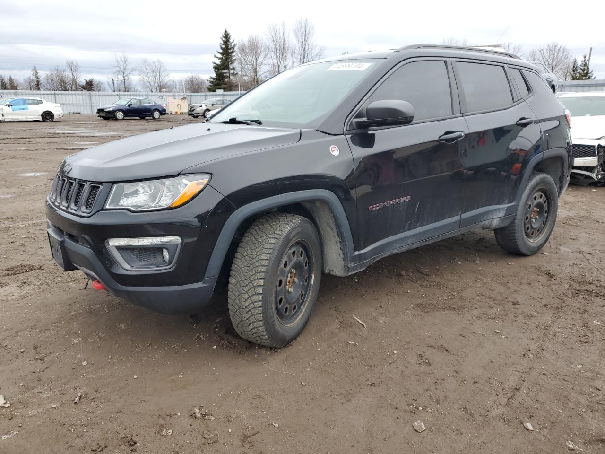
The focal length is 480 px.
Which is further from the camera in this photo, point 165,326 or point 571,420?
point 165,326

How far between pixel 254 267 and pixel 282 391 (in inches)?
27.3

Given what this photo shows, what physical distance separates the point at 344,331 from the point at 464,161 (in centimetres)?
168

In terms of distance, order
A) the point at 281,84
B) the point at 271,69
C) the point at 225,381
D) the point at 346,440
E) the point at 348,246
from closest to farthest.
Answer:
1. the point at 346,440
2. the point at 225,381
3. the point at 348,246
4. the point at 281,84
5. the point at 271,69

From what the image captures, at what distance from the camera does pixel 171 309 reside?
8.71 ft

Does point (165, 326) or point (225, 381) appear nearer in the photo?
point (225, 381)

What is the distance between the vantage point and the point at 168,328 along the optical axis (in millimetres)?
3275

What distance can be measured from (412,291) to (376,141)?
139 centimetres

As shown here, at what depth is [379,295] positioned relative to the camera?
3.85 metres

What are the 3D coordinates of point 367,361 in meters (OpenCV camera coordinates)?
(0.40, 0.82, 2.92)

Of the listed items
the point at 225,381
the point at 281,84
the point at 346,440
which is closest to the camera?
the point at 346,440

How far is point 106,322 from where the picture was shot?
333 centimetres

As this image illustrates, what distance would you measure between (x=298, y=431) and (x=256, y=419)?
222 millimetres

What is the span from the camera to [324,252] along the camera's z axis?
10.8 feet

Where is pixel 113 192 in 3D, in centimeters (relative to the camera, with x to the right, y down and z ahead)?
(-101, -19, 255)

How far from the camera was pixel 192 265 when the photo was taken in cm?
257

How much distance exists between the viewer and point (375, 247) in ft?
11.1

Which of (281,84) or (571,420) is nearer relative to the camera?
(571,420)

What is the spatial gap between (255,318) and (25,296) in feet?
7.09

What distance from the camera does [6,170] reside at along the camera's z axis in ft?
31.2

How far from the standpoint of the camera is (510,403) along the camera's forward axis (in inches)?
101

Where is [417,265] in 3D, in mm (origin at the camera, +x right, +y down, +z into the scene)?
(1091, 361, 4535)

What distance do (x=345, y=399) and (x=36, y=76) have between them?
78.9 meters
